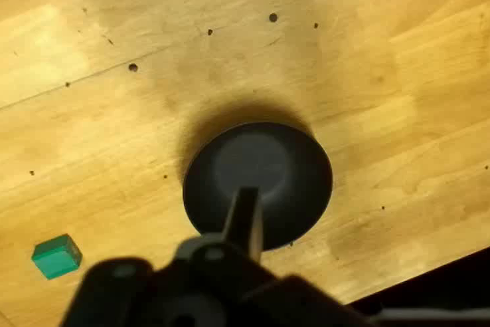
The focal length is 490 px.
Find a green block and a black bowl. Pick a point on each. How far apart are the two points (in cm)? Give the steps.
Green block: at (56, 257), depth ≈ 58.5 cm
Black bowl: at (266, 155), depth ≈ 60.0 cm
Difference in the image plane ≈ 27.9 cm
Depth difference = 60.0 - 58.5 = 1.5 cm
Distance = √(difference in the image plane² + depth difference²) = √(27.9² + 1.5²) = 27.9 cm
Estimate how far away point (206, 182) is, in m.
0.594
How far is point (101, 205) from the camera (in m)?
0.584
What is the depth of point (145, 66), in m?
0.527
